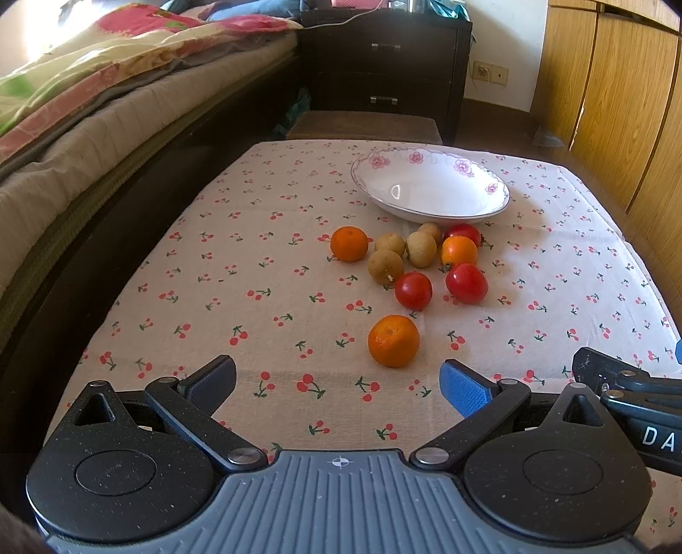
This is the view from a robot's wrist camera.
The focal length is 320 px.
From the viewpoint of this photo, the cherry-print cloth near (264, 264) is 10.9 in away.
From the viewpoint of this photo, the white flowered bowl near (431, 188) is 14.7 in away.
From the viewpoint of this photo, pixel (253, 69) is 21.5 in away.
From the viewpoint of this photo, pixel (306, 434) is 6.9 in away.
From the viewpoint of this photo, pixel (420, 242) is 10.5 in away.
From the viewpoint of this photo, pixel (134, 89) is 10.9 in away.
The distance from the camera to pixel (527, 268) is 10.9 in.
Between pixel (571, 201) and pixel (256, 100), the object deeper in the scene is pixel (256, 100).
